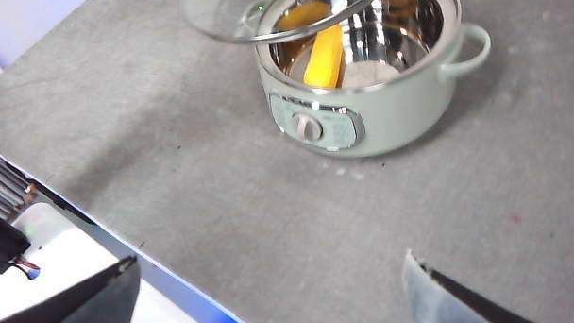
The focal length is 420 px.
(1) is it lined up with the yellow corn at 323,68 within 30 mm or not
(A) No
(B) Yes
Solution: A
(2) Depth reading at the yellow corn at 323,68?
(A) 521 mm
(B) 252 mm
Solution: A
